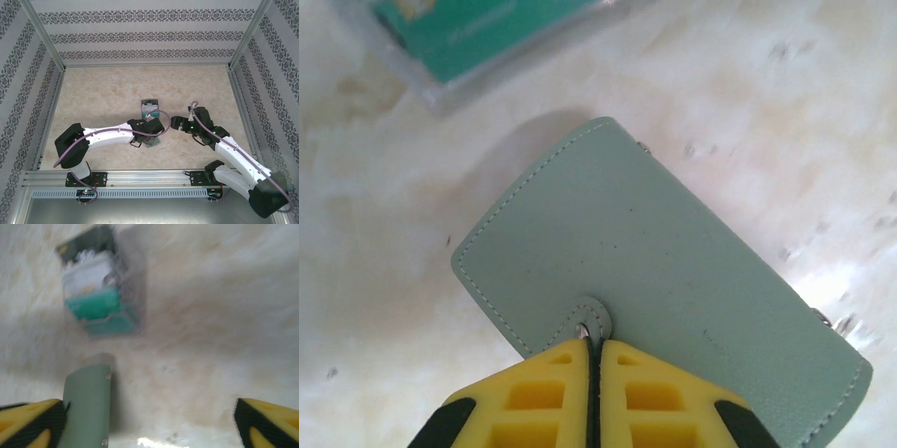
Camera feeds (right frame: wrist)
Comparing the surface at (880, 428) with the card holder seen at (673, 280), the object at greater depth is the surface at (880, 428).
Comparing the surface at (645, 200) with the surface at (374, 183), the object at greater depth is the surface at (374, 183).
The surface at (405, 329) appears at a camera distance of 0.153 meters.
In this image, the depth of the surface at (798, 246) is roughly 0.144 meters.
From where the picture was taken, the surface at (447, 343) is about 0.153 meters away.
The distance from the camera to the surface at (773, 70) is 0.141 meters.
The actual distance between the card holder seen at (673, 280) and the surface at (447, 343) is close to 0.104 meters.
